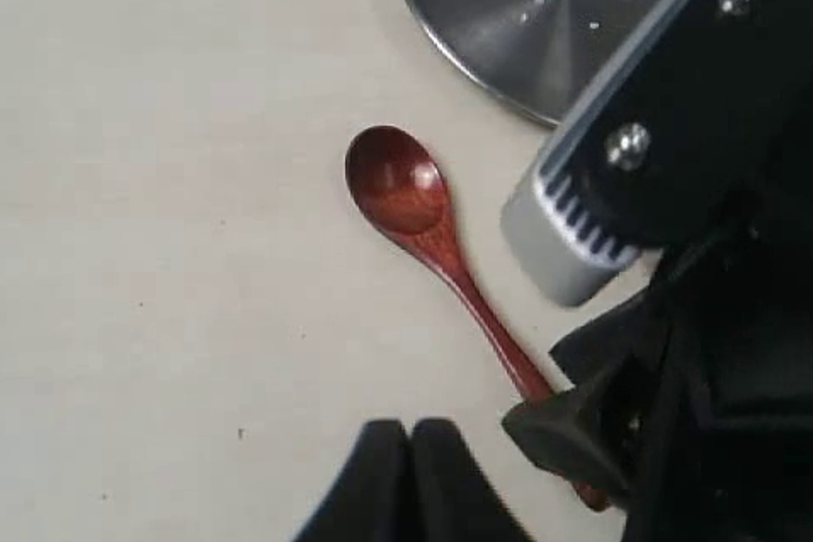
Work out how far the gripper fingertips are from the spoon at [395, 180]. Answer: Something like 0.247 m.
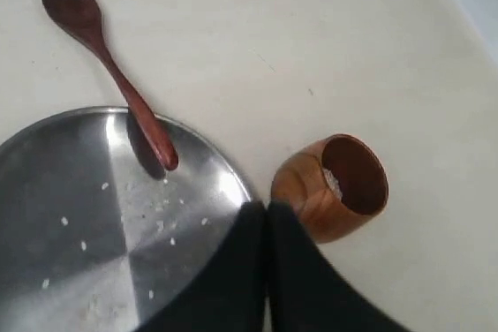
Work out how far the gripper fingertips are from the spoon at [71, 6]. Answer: Something like 0.289 m.
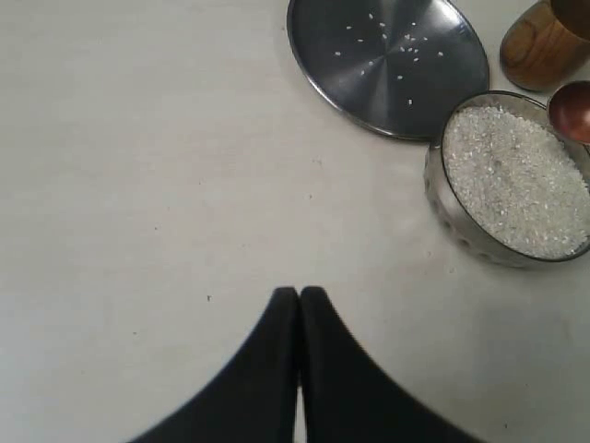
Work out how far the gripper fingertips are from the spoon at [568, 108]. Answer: Something like 0.310 m.
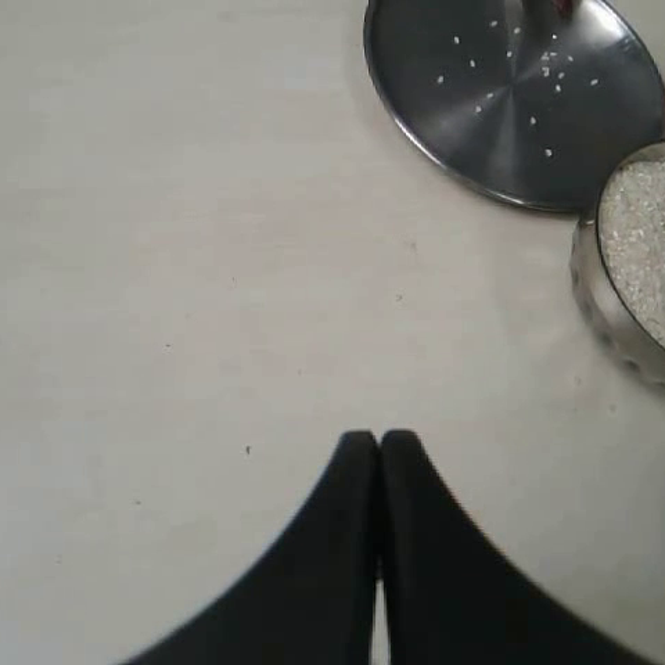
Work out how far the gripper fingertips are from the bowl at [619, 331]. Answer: Something like 0.232 m.
